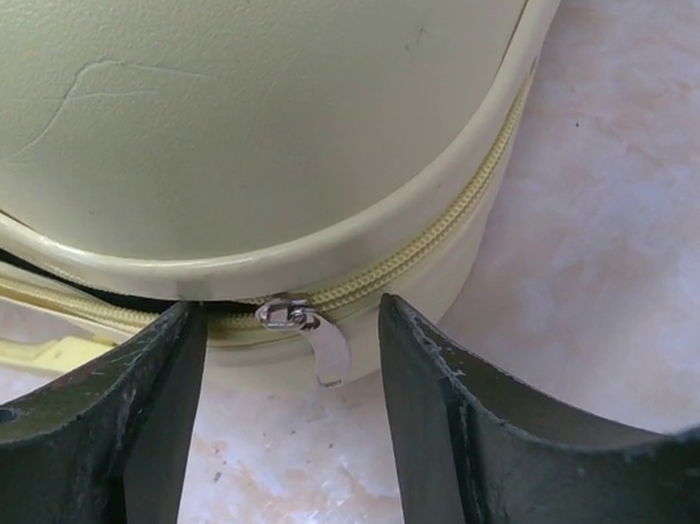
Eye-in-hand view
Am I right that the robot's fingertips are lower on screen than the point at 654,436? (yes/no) No.
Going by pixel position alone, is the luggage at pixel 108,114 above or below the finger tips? Above.
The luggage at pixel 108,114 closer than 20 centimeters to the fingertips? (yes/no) Yes.
